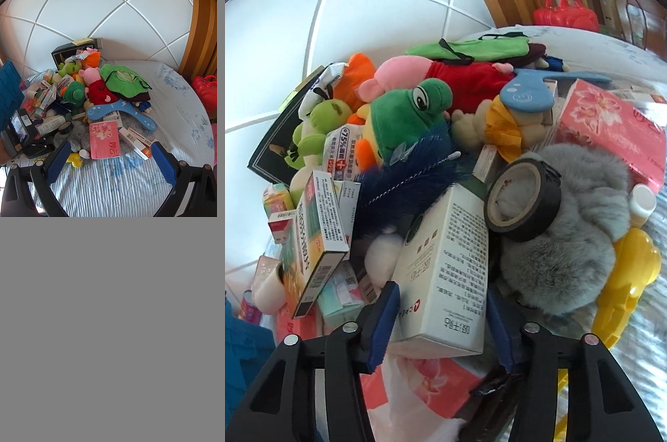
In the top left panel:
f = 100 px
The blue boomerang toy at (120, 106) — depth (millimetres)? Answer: 379 mm or so.
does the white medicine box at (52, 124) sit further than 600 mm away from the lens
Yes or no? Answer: No.
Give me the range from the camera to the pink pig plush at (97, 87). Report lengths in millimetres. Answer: I'd estimate 385 mm.
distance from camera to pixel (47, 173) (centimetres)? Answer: Approximately 5.9 cm.
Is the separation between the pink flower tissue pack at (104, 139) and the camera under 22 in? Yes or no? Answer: Yes.
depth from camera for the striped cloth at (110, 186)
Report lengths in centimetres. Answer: Maybe 26.0 cm.
